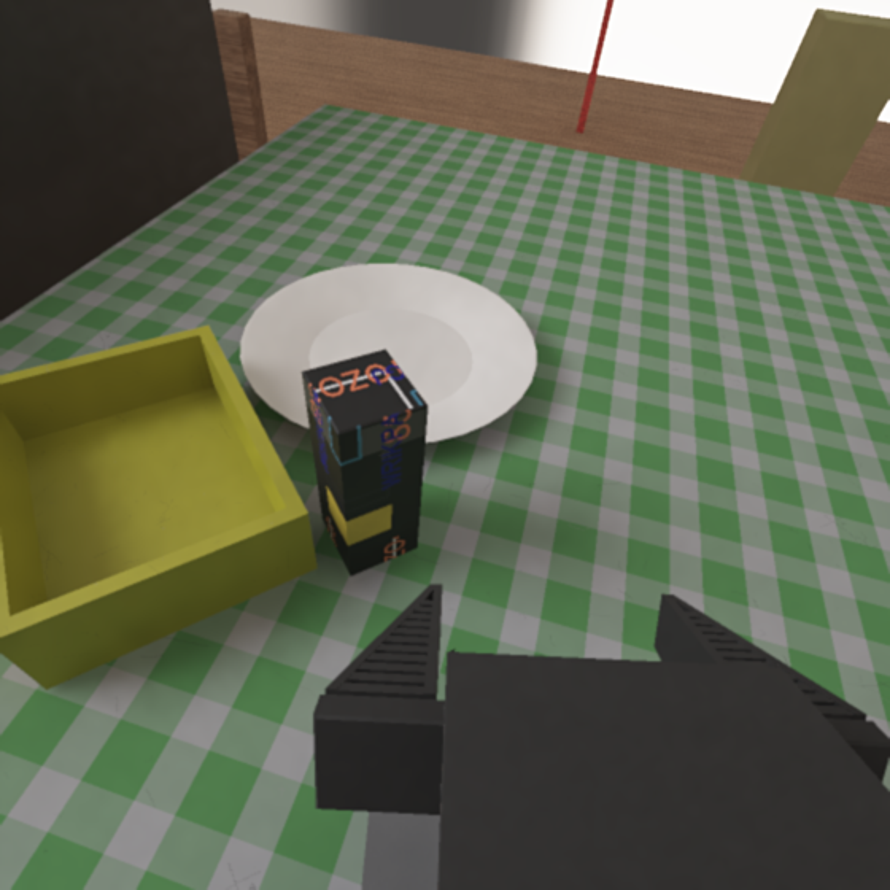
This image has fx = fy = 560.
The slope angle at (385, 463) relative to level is 90°.
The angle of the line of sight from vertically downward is 43°.
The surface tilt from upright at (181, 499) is 90°.
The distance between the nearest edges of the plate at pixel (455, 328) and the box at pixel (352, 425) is 2.5 cm.
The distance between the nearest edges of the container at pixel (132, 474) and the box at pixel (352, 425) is 1.4 cm.
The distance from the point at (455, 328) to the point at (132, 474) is 26.3 cm.
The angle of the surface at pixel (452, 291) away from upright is 71°.
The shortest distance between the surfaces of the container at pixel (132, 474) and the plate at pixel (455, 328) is 1.2 cm.
